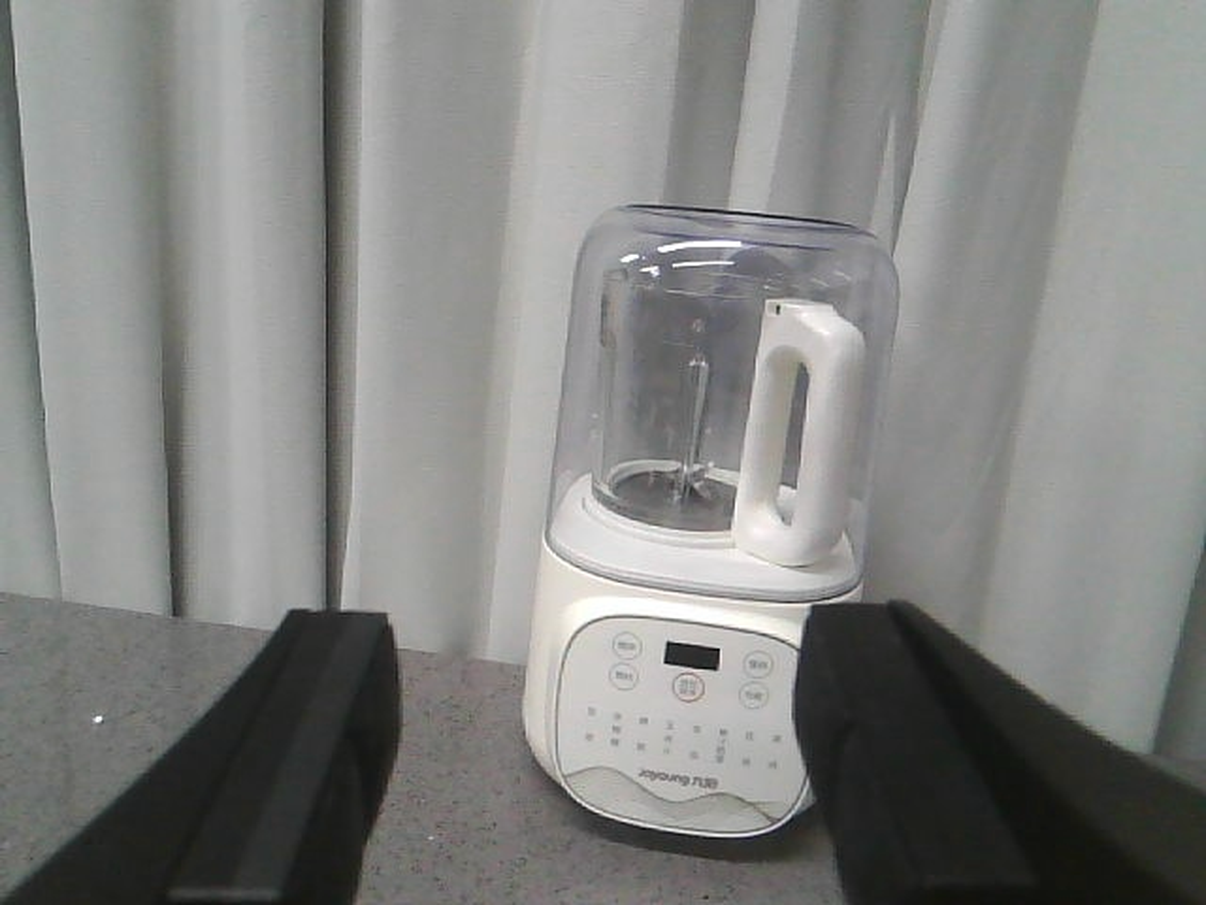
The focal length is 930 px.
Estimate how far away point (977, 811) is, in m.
0.074
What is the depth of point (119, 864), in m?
0.070
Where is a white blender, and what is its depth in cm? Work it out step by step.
Location: (681, 740)
Edges: (551, 502), (863, 541)
Span in the image = sqrt((863 - 551)^2 + (541 - 502)^2) = 314 px
Actual span ≈ 19.7 cm
Distance = focal length * actual span / span in the image = 930 * 19.7 / 314 = 58.3 cm
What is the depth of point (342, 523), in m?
0.758
